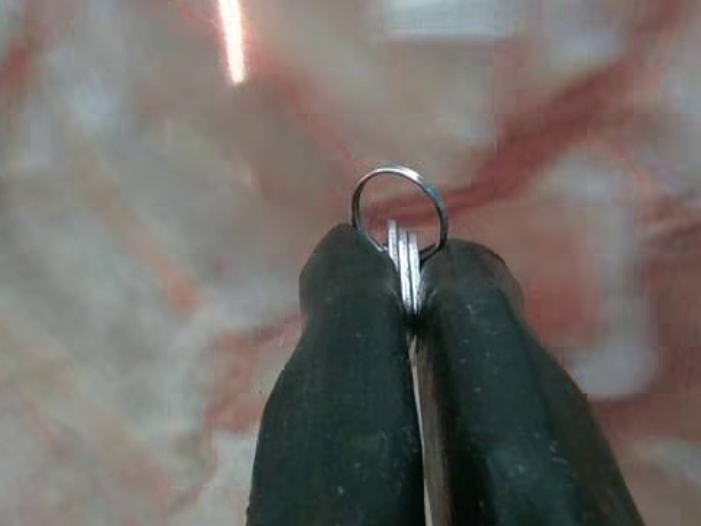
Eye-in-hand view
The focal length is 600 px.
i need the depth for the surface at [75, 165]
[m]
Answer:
Roughly 0.261 m from the viewpoint.
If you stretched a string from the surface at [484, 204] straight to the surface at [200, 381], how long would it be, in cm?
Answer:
It comes to 19.0 cm.
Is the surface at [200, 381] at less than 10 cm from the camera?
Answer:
no
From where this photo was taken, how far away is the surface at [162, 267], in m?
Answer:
Roughly 0.267 m.
